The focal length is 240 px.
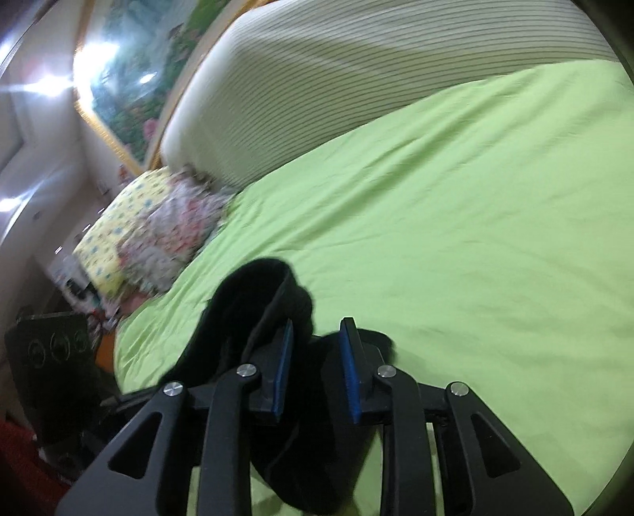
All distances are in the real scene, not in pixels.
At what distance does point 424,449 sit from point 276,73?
478 mm

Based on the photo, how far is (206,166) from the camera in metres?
0.624

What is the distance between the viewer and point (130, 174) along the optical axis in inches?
49.81

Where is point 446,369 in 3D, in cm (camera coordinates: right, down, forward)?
(7.1, 5.7, 10.8)

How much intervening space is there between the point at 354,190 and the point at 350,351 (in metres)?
0.235

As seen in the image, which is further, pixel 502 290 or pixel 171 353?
pixel 171 353

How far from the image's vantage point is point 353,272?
0.222m

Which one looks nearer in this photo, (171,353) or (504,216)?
(504,216)

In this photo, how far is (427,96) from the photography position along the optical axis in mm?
274

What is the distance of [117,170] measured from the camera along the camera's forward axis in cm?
130.0

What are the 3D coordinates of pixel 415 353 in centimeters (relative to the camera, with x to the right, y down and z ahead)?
(6.0, 5.4, 13.0)

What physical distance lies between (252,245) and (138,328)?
18.67 inches

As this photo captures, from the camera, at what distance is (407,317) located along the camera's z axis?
0.152m

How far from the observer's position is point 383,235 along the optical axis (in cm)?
22.2

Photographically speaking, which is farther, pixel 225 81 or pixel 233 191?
pixel 233 191

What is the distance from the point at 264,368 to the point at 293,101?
1.416 ft

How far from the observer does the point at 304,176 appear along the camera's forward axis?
40.8 centimetres
